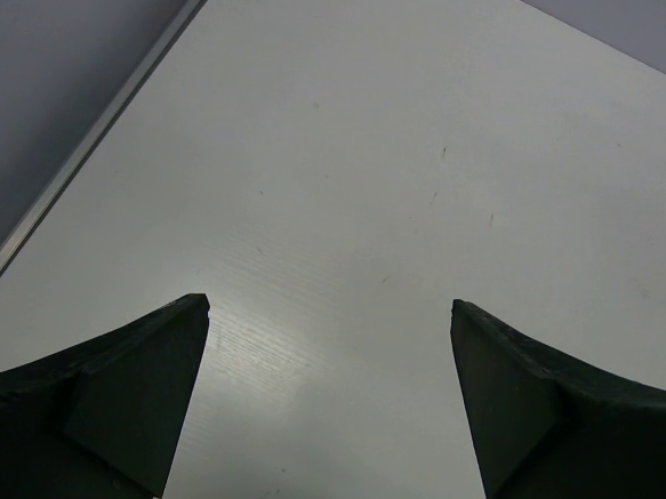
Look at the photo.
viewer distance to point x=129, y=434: 9.8 centimeters
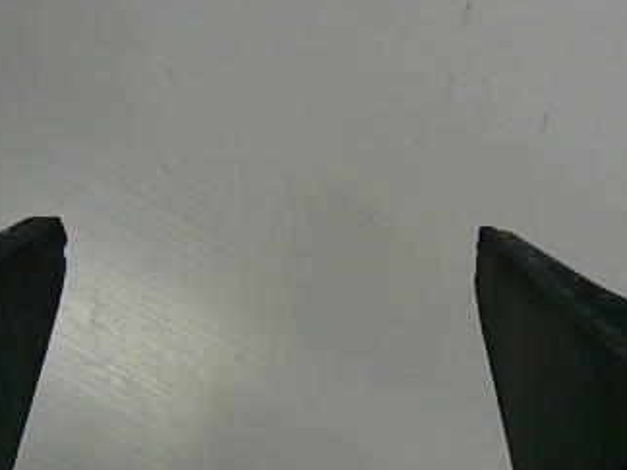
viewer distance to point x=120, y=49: 42.0 centimeters
